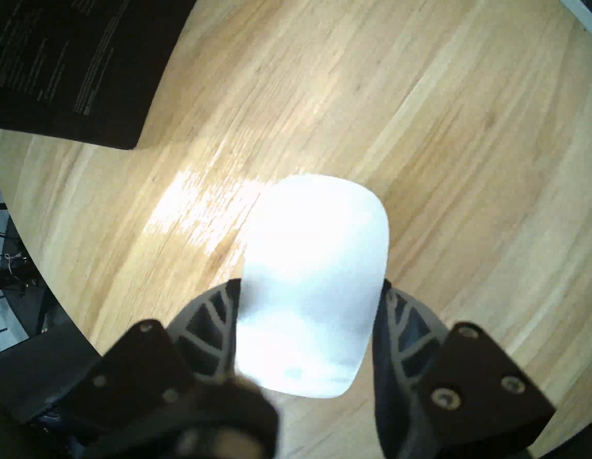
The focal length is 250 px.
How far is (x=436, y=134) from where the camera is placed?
5.51 inches

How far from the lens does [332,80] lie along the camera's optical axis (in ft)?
0.48

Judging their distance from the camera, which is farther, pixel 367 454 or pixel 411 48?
pixel 367 454

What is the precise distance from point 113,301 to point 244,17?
0.766 ft

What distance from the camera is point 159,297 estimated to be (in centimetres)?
18.2

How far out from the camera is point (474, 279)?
147 millimetres

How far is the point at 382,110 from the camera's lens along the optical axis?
14.3 centimetres

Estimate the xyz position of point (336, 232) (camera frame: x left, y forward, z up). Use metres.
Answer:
(-0.016, 0.103, -0.001)

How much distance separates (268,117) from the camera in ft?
0.51

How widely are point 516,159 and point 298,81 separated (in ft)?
0.48

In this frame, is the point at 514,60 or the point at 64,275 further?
the point at 64,275

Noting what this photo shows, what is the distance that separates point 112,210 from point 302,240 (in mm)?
162

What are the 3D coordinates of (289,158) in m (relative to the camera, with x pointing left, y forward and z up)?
(0.004, 0.155, 0.044)

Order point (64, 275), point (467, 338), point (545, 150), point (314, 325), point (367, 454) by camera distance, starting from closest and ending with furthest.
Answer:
point (467, 338)
point (314, 325)
point (545, 150)
point (367, 454)
point (64, 275)

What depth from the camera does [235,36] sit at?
15.0 centimetres

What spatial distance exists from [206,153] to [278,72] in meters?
0.07

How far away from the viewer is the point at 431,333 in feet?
0.24
